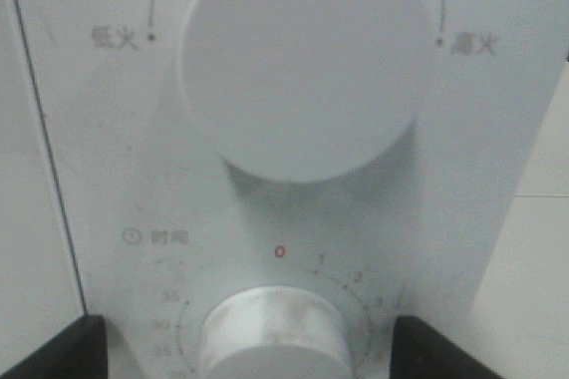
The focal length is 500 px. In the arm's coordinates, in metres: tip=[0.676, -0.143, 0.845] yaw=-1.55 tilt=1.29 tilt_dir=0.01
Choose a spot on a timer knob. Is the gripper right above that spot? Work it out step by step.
Timer knob: at (271, 360)
Spot straight below the gripper: (251, 350)
Error right in the picture ≈ 0.003 m
Error up in the picture ≈ -0.010 m
Picture right, in the arm's axes = (cos(yaw), sin(yaw)) = (cos(-1.55), sin(-1.55)) = (0.021, -1.000)
Picture up, in the arm's axes = (-sin(yaw), cos(yaw)) = (1.000, 0.021)
Move = error right * picture right + error up * picture up = 0.003 * (0.021, -1.000) + (-0.010) * (1.000, 0.021) = (-0.010, -0.003) m
Target = tip + move = (0.676, -0.143) + (-0.010, -0.003) = (0.666, -0.146) m
Length of the move = sqrt((-0.010)^2 + (-0.003)^2) = 0.010 m
Lined up (within 0.02 m)? 0.010 < 0.02, so yes
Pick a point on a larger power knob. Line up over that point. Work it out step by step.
Larger power knob: at (306, 84)
Spot straight below the gripper: (251, 350)
Error right in the picture ≈ 0.004 m
Error up in the picture ≈ -0.008 m, after correcting for the viewing angle (in raw pixels, the point is above the landing spot)
Picture right, in the arm's axes = (cos(yaw), sin(yaw)) = (cos(-1.55), sin(-1.55)) = (0.021, -1.000)
Picture up, in the arm's axes = (-sin(yaw), cos(yaw)) = (1.000, 0.021)
Move = error right * picture right + error up * picture up = 0.004 * (0.021, -1.000) + (-0.008) * (1.000, 0.021) = (-0.008, -0.004) m
Target = tip + move = (0.676, -0.143) + (-0.008, -0.004) = (0.668, -0.147) m
Length of the move = sqrt((-0.008)^2 + (-0.004)^2) = 0.009 m
Lined up before the move (within 0.02 m)? 0.009 < 0.02, so yes
